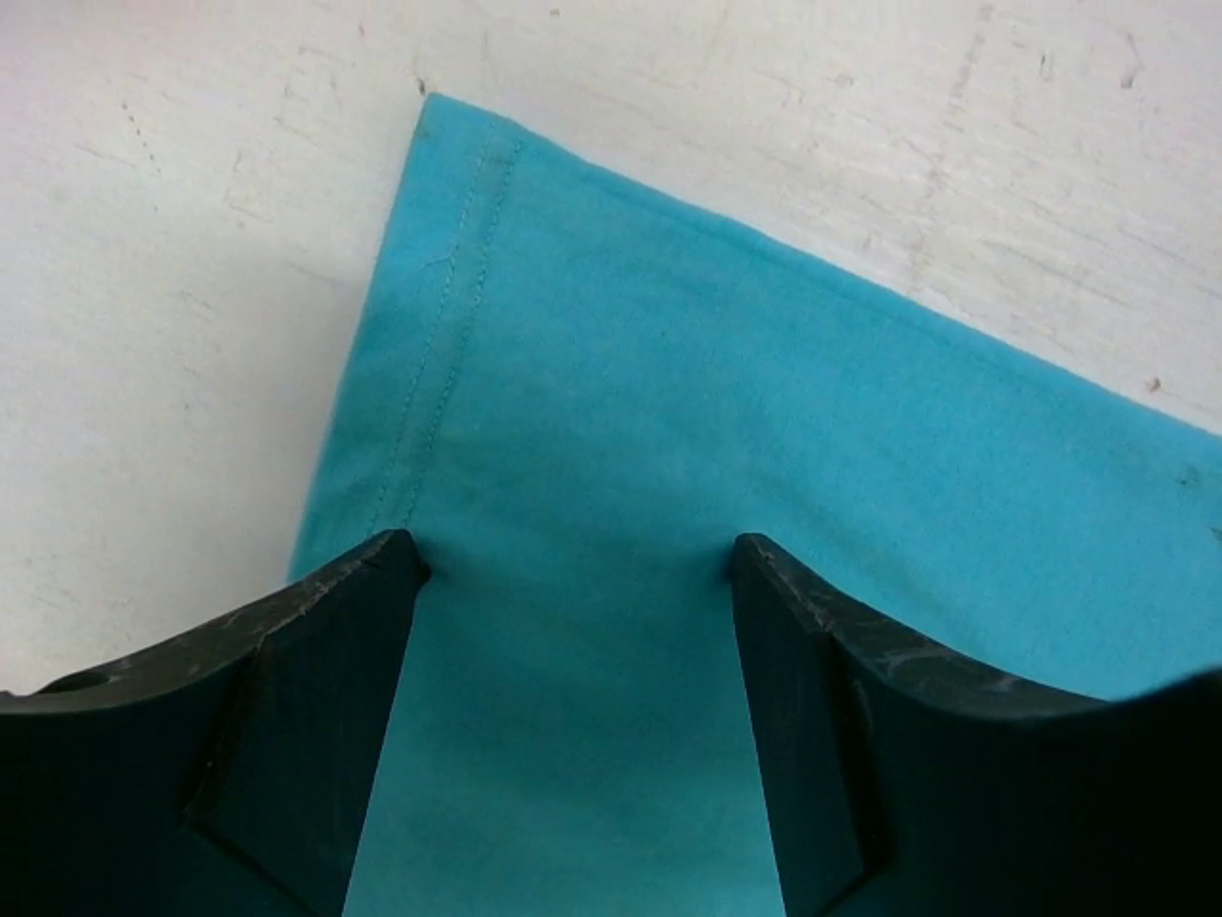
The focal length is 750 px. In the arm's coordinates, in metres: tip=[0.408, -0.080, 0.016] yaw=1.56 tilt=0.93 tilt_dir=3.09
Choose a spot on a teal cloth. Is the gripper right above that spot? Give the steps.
Teal cloth: pixel (600, 381)
Where the gripper would land: (569, 548)
Error right in the image ≈ 0.007 m
Error up in the image ≈ 0.034 m
Image right, in the arm's axes = (cos(yaw), sin(yaw)) = (cos(1.56), sin(1.56)) = (0.011, 1.000)
Image up, in the arm's axes = (-sin(yaw), cos(yaw)) = (-1.000, 0.011)
Move = error right · image right + error up · image up = 0.007 · (0.011, 1.000) + 0.034 · (-1.000, 0.011) = (-0.034, 0.007) m
Target = tip + move = (0.408, -0.080) + (-0.034, 0.007) = (0.374, -0.073) m
Length of the move = √((-0.034)² + 0.007²) = 0.035 m
Lined up (within 0.02 m)? 0.035 ≥ 0.02, so no
